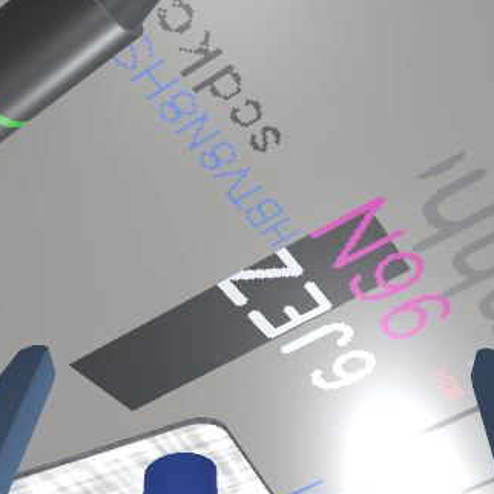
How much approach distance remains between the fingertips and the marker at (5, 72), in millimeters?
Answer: Looks like 13 millimeters.
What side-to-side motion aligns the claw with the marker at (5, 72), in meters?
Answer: Something like 0.037 meters left.
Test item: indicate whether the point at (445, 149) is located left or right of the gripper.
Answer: Looks like right.
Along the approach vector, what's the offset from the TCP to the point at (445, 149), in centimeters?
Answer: 3.9 centimeters from the fingertips.
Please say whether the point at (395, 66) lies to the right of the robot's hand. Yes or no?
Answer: yes
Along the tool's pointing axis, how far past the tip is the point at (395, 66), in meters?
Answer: 0.037 meters ahead.
